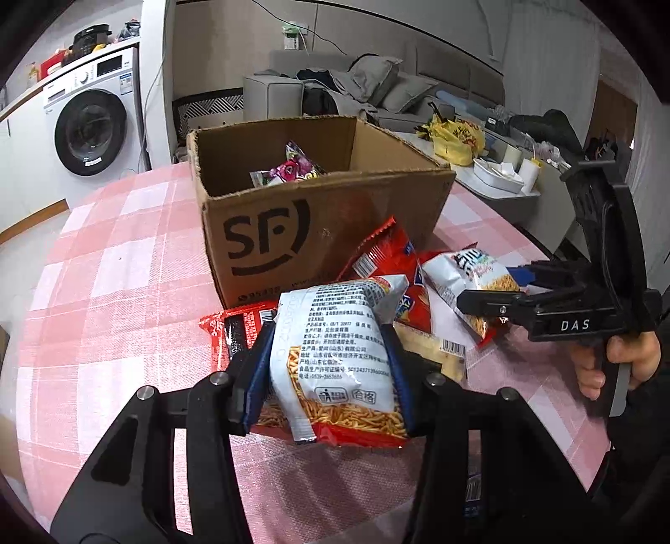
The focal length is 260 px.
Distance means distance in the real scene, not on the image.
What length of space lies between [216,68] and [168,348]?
83.97 inches

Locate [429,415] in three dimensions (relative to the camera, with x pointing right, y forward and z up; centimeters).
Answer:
(3.0, 6.2, -4.4)

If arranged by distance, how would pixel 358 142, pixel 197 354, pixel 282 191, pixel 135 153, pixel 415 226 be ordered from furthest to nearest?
pixel 135 153 → pixel 358 142 → pixel 415 226 → pixel 197 354 → pixel 282 191

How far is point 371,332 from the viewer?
0.094 meters

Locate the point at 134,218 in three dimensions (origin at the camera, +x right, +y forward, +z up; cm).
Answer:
(-26.2, 27.1, 6.2)

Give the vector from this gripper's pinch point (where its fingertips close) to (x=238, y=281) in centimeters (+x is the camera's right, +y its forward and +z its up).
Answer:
(-6.0, 3.4, 2.3)

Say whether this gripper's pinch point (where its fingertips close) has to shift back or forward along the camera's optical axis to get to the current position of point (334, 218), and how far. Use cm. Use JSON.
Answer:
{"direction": "forward", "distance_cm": 3.6}

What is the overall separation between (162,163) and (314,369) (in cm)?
166.0

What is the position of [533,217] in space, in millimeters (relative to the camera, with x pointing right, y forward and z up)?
(1132, 1080, 261)

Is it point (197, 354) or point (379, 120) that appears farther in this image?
point (379, 120)

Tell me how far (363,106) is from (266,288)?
5.588 feet

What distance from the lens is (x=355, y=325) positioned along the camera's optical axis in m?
0.096

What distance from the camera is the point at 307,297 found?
11.3 cm

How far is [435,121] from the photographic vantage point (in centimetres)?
99.2

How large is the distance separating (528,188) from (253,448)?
1.334 metres

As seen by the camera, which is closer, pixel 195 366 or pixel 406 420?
pixel 406 420

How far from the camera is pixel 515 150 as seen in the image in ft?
3.160

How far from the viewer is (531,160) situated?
2.989 ft

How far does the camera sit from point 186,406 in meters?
0.064

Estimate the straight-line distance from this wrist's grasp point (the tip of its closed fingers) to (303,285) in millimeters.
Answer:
74

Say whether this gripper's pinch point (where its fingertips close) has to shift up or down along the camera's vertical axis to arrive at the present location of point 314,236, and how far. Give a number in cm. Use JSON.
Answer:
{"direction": "up", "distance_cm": 5.3}

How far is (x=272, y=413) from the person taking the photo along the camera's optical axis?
9.0cm

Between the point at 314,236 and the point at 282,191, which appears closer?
the point at 282,191

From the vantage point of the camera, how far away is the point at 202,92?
149.6cm

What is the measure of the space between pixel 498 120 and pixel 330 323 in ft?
5.971

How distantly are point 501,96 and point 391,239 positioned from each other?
4.700m

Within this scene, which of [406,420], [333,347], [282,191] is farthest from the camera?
[282,191]
